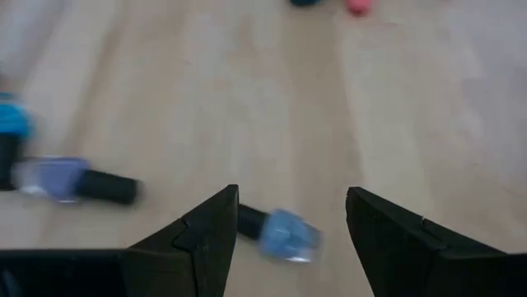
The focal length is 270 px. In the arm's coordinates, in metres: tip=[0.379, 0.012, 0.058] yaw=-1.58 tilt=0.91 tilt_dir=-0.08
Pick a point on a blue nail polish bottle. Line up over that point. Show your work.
Blue nail polish bottle: pixel (288, 238)
Going straight down, the gripper lands at: (278, 222)
Gap right in the picture ≈ 0.005 m
Gap up in the picture ≈ -0.008 m
Picture right, in the arm's axes = (cos(yaw), sin(yaw)) = (cos(-1.58), sin(-1.58)) = (-0.009, -1.000)
Picture up, in the arm's axes = (-sin(yaw), cos(yaw)) = (1.000, -0.009)
Move = gap right × picture right + gap up × picture up = 0.005 × (-0.009, -1.000) + (-0.008) × (1.000, -0.009) = (-0.008, -0.005) m
New position = tip + move = (0.379, 0.012) + (-0.008, -0.005) = (0.371, 0.007) m
Length of the move = √((-0.008)² + (-0.005)²) = 0.009 m
Lined up before the move (within 0.02 m)? 0.009 < 0.02, so yes
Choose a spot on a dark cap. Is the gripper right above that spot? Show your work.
Dark cap: pixel (103, 186)
Going straight down, the gripper lands at: (278, 222)
Gap right in the picture ≈ -0.097 m
Gap up in the picture ≈ 0.018 m
Picture right, in the arm's axes = (cos(yaw), sin(yaw)) = (cos(-1.58), sin(-1.58)) = (-0.009, -1.000)
Picture up, in the arm's axes = (-sin(yaw), cos(yaw)) = (1.000, -0.009)
Move = gap right × picture right + gap up × picture up = -0.097 × (-0.009, -1.000) + 0.018 × (1.000, -0.009) = (0.019, 0.097) m
New position = tip + move = (0.379, 0.012) + (0.019, 0.097) = (0.398, 0.109) m
Length of the move = √(0.019² + 0.097²) = 0.099 m
Lined up (within 0.02 m)? 0.099 ≥ 0.02, so no
